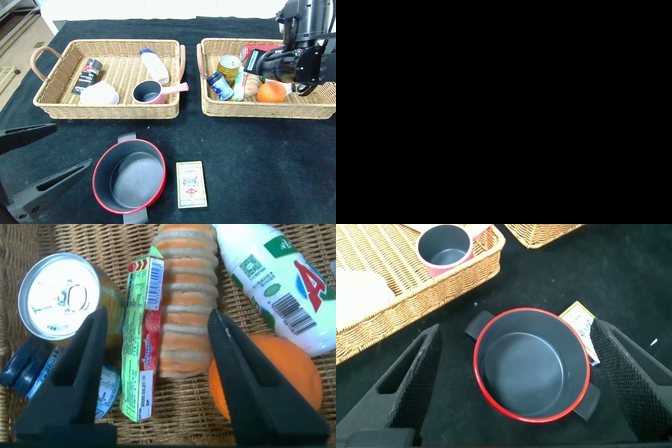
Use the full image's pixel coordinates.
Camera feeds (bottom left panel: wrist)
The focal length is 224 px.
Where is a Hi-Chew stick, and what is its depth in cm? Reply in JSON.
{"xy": [142, 331], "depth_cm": 17.0}
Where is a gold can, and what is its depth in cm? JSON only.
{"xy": [60, 294], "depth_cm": 14.9}
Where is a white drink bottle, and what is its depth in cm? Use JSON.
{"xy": [286, 277], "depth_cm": 16.5}
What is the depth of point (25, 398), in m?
0.191
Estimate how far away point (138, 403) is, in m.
0.175
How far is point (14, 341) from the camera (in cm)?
19.4
